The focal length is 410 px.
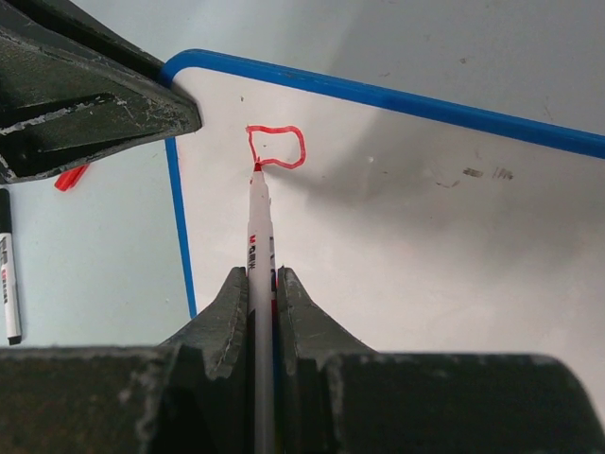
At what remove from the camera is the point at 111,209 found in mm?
339

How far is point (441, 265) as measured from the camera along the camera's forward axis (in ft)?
0.61

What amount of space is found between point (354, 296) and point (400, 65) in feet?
0.66

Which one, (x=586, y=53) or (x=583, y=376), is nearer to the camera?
(x=583, y=376)

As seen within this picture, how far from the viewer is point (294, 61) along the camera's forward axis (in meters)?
0.34

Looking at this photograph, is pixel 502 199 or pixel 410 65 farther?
pixel 410 65

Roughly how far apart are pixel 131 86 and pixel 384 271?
0.14 meters

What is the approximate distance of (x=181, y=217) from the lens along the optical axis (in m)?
0.21

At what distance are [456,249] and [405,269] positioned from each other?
26 mm

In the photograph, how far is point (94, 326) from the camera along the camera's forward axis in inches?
12.92

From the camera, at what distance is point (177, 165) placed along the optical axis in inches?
7.47

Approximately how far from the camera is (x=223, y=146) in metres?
0.17

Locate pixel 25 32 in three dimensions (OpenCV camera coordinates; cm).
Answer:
(-9.3, -6.5, 12.8)

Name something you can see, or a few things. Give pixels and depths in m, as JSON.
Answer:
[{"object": "red pen", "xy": [258, 228], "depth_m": 0.145}]

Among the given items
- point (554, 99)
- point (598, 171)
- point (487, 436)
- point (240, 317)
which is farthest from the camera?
point (554, 99)

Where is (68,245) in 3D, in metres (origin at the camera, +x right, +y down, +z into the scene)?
(-0.206, 0.016, 0.340)

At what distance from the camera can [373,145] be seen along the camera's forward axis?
15.6 centimetres

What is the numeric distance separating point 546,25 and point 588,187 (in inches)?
9.20
